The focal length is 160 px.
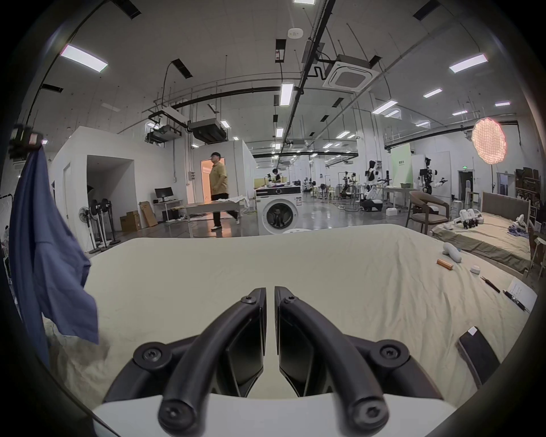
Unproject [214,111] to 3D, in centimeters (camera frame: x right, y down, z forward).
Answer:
(-291.2, -531.5, 656.5)

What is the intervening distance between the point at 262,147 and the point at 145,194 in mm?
6386

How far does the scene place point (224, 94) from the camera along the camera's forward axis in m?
3.596

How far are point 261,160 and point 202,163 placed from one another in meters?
2.995

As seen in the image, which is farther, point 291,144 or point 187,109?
point 291,144

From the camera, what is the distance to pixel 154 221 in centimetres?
461.8

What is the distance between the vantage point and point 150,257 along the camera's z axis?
0.657 m

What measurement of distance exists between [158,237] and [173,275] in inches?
142.66

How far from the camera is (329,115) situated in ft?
25.778

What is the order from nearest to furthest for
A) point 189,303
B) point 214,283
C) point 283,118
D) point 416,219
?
1. point 189,303
2. point 214,283
3. point 416,219
4. point 283,118

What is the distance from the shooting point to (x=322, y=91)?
18.536ft

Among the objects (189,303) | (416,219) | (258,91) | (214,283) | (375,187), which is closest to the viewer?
(189,303)

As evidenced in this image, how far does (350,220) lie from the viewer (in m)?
3.594

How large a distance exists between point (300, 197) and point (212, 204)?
1105 millimetres

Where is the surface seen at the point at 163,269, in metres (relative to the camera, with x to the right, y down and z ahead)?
(-0.444, 0.205, 0.538)

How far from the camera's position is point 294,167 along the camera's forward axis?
778.1 centimetres

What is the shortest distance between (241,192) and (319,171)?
13.080ft

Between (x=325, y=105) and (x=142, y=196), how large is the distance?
9.239 m

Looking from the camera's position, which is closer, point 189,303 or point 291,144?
point 189,303

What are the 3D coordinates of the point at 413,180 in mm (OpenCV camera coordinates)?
(4162, -1148, 3529)

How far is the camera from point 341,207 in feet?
17.929

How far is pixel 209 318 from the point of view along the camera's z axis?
0.309 metres

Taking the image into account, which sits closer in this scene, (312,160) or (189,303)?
(189,303)
